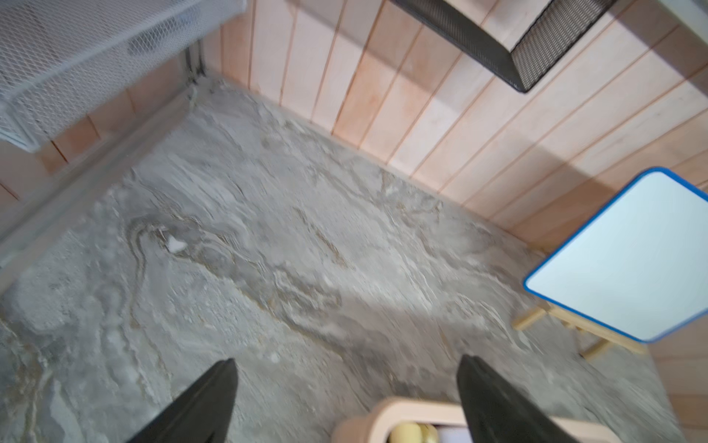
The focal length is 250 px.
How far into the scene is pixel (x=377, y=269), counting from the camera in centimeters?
39.8

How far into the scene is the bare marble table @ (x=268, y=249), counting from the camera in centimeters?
34.7

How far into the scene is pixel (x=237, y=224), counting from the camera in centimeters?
34.6

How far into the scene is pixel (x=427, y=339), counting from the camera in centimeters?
37.6

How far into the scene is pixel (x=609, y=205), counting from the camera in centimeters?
31.0

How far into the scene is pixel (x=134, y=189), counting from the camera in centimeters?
31.6

